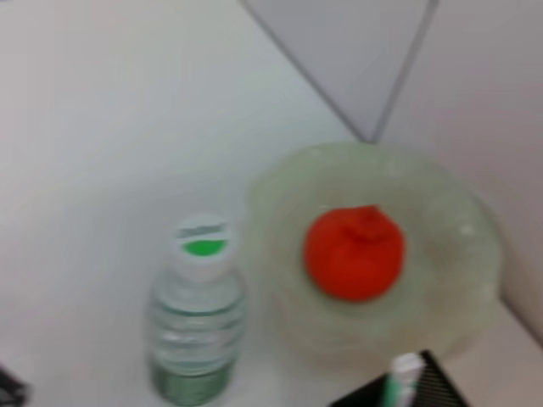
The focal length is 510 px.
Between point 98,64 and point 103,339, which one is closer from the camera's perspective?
point 103,339

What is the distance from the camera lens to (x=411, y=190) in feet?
1.577

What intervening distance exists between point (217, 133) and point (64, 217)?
17.7cm

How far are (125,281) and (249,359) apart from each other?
119 mm

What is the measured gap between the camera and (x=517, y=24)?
0.375m

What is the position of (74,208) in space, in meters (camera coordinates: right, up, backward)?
(-0.180, -0.003, -0.459)

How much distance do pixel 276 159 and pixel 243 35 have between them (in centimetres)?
22.2

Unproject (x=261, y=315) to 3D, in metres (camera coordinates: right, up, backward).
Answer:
(-0.013, -0.090, -0.418)

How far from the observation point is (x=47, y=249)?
428mm

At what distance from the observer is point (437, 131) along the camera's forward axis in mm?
476

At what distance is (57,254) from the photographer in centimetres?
42.7

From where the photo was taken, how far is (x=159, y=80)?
0.588 m

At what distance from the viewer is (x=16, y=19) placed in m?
0.623

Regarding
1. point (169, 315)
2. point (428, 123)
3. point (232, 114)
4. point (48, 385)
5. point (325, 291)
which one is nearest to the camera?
point (169, 315)

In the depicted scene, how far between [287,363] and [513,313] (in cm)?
21.4

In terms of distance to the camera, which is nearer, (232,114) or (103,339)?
(103,339)

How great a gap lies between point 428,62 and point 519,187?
0.445 feet

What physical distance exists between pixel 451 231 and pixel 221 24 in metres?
0.410

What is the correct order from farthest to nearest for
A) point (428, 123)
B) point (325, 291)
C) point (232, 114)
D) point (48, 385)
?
point (232, 114) > point (428, 123) > point (325, 291) > point (48, 385)

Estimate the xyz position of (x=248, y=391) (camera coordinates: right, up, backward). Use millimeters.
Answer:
(-21, -136, -377)

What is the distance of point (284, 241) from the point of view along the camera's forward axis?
45.5cm

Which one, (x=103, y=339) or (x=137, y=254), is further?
(x=137, y=254)

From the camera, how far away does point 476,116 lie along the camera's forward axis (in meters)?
0.434
